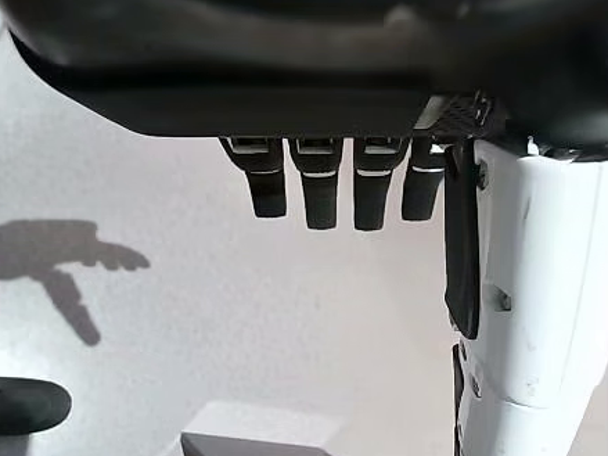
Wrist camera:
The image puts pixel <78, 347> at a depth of 20.9 inches.
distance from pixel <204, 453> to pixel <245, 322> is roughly 7.8 inches
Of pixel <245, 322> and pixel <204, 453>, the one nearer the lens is pixel <204, 453>.
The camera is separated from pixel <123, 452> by 20.7 inches.
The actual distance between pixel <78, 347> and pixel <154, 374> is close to 3.7 inches.
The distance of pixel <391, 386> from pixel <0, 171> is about 26.6 inches.
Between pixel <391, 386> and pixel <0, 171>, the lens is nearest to pixel <0, 171>.
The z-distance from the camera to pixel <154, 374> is 22.5 inches.
